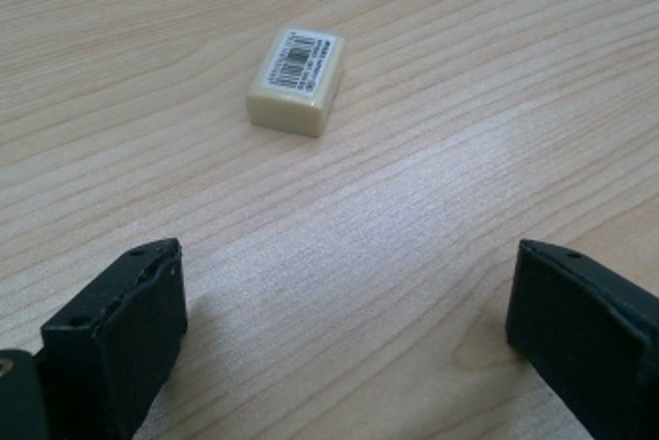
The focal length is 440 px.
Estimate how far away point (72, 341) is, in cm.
6.0
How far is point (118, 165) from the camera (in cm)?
12.7
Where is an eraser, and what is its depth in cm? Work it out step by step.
Position in the image: (298, 67)
Opposite edges: (258, 71), (334, 88)
Size in the image = √((334 - 258)² + (88 - 71)²) = 78 px
Physical size ≈ 2.3 cm
Distance from the camera = focal length × physical size / size in the image = 440 × 2.3 / 78 = 13.0 cm
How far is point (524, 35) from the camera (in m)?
0.16
